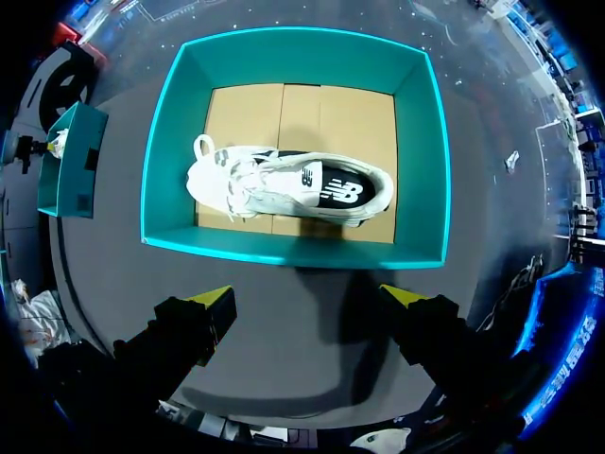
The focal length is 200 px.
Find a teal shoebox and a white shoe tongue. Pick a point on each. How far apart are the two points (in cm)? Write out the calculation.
Teal shoebox: at (285, 54), depth ≈ 23.1 cm
White shoe tongue: at (299, 182), depth ≈ 22.4 cm
Difference in the image plane ≈ 21.1 cm
Depth difference = 23.1 - 22.4 = 0.7 cm
Total distance = √(difference in the image plane² + depth difference²) = √(21.1² + 0.7²) = 21.1 cm
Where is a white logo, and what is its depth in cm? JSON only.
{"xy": [345, 193], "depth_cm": 27.3}
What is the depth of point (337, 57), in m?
0.233
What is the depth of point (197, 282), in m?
0.326
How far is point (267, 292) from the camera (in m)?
0.328
